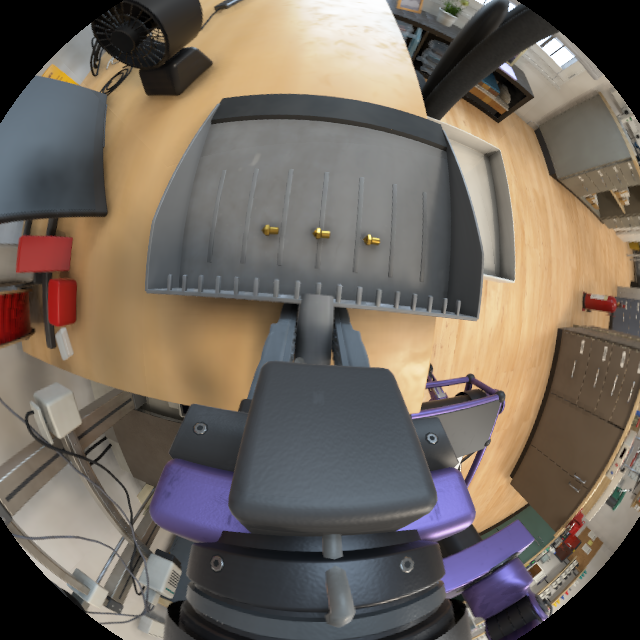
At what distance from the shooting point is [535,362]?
1063 mm

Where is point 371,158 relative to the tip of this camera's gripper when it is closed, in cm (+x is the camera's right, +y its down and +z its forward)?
(5.0, -13.8, -0.7)

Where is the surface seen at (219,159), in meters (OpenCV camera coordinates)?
(-0.090, -0.144, 0.153)

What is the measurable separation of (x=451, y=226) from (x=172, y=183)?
241 millimetres

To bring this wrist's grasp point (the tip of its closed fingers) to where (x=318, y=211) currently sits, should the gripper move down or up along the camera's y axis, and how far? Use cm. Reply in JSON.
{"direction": "up", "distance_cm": 8.1}

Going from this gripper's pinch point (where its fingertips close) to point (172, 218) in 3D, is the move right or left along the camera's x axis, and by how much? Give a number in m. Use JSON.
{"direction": "left", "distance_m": 0.112}

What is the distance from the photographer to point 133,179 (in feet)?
0.493

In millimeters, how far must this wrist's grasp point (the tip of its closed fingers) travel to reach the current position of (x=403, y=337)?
83

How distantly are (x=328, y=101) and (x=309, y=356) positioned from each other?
24.0 cm

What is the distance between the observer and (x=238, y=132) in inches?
5.89

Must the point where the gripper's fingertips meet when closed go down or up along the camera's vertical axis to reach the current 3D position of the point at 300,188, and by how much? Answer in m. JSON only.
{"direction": "up", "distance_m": 0.102}

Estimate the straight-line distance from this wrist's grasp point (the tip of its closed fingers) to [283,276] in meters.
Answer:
0.038

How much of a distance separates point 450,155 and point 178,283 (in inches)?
11.20

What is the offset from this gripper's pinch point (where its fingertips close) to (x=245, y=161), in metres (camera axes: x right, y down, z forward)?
(-0.061, -0.132, -0.013)

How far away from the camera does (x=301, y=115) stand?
0.486 ft

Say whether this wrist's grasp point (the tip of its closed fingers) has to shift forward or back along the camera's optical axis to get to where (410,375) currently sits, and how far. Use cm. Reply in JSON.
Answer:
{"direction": "forward", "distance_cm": 2.7}

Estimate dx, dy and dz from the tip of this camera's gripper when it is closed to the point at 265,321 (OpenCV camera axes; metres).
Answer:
(-0.040, 0.007, 0.012)

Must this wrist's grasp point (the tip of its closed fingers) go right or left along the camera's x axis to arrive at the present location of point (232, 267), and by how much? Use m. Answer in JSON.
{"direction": "left", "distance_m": 0.067}

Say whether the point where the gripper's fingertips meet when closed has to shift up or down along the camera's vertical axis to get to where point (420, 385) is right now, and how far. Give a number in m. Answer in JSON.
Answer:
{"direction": "down", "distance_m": 0.069}

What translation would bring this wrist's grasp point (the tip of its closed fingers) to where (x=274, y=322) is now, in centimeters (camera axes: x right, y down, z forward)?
(-3.3, 0.7, 1.3)
